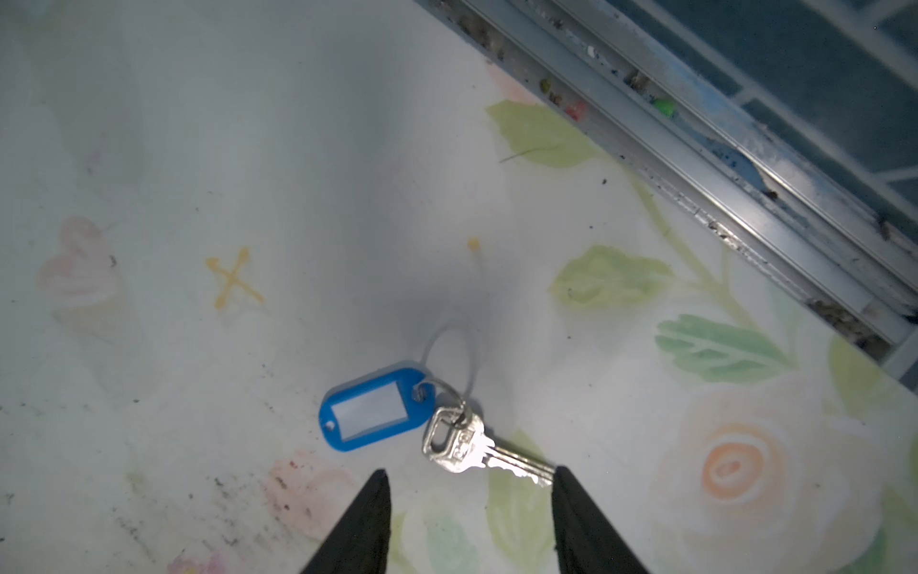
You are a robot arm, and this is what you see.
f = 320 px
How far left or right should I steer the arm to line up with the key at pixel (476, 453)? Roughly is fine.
5 mm to the right
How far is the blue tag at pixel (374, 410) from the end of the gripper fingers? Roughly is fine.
Around 50 mm
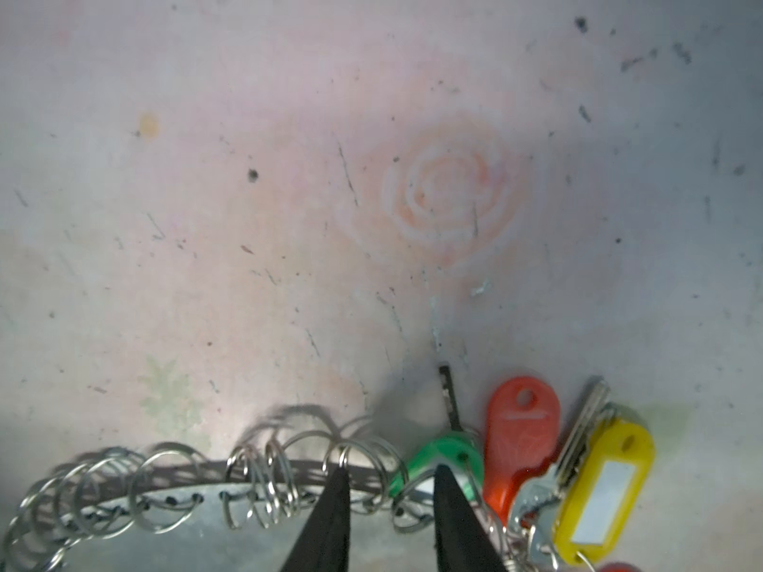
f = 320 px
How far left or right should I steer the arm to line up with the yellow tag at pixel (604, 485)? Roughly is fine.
68 mm to the right
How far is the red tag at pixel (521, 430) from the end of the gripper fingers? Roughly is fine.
Around 45 mm
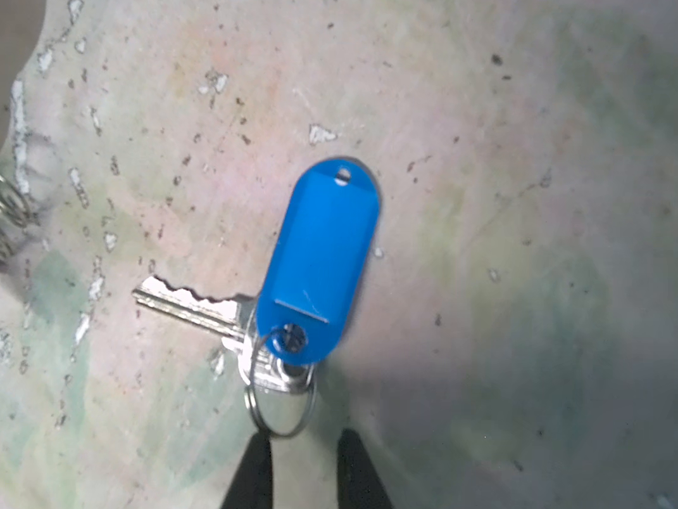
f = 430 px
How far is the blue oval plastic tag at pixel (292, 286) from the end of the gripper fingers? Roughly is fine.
Around 34 mm
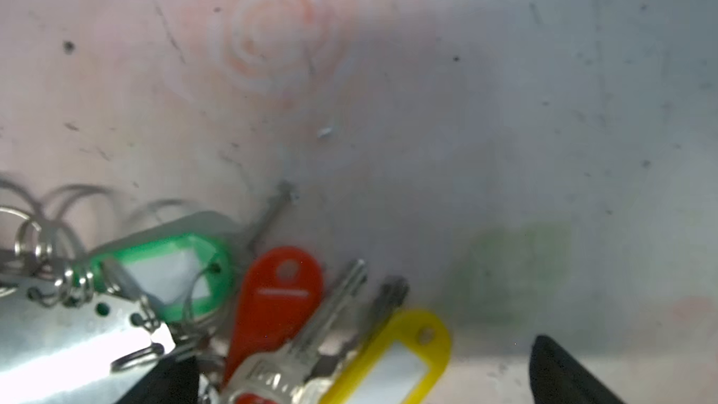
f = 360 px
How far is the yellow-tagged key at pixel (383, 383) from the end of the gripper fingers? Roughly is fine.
Around 16 mm
